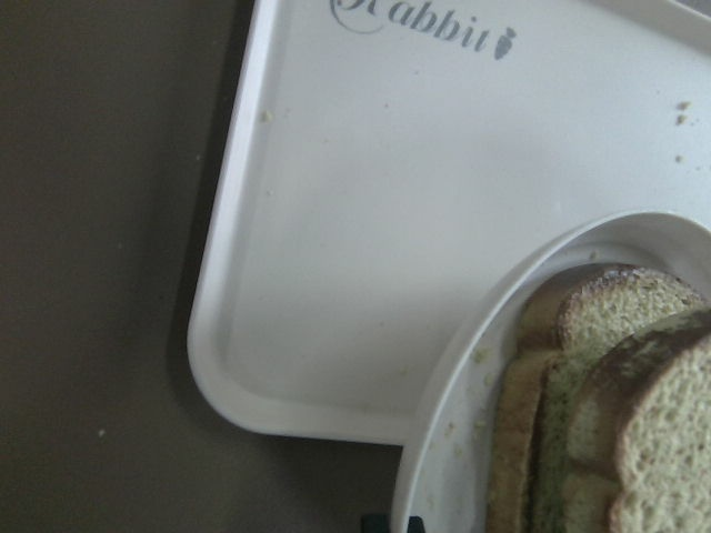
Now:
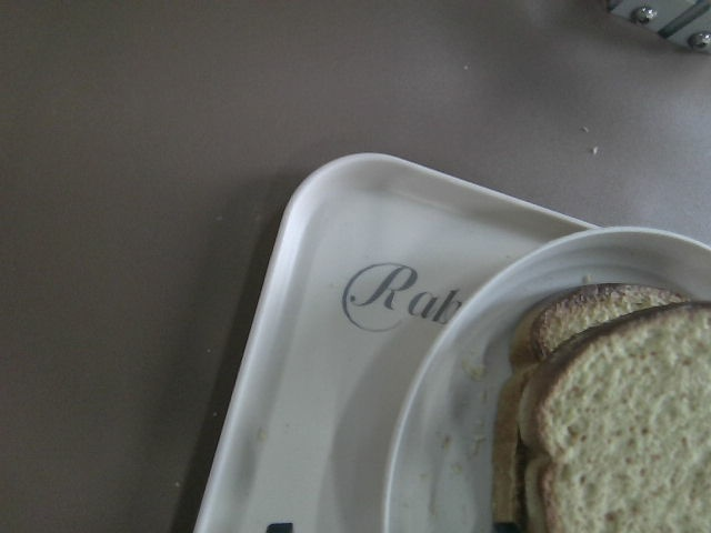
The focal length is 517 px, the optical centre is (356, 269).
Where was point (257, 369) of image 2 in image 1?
[256, 61]
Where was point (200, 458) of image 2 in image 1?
[214, 137]
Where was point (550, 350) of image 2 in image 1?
moved
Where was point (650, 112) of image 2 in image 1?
out of view
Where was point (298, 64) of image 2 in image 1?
out of view
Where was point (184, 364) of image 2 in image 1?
[191, 57]
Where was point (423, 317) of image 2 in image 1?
[400, 27]
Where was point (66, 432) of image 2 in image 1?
[92, 110]
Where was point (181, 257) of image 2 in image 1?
out of view
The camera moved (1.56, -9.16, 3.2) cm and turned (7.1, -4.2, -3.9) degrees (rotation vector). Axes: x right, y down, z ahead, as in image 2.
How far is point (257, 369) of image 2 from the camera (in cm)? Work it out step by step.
Match in image 1: (256, 61)
Lens distortion: small
Corrected for the turn = (256, 61) rotated by (-7.1, 4.2, 3.9) degrees = (310, 129)
Shift in y = 129 - 369 = -240 px
Pixels from centre = 129 - 269 = -140 px
Depth = (focal length * move down - pixels from centre * move ahead) / shift = (517 * (-9.16) - (-140) * 3.2) / (-240) = (-4735.72 - (-448)) / (-240) = -4287.72 / (-240) = 17.9 cm
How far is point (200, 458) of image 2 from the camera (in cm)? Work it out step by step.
Match in image 1: (214, 137)
Lens distortion: small
Corrected for the turn = (214, 137) rotated by (-7.1, 4.2, 3.9) degrees = (264, 197)
Shift in y = 197 - 458 = -261 px
Pixels from centre = 197 - 269 = -72 px
Depth = (focal length * move down - pixels from centre * move ahead) / shift = (517 * (-9.16) - (-72) * 3.2) / (-261) = (-4735.72 - (-230.4)) / (-261) = -4505.32 / (-261) = 17.3 cm
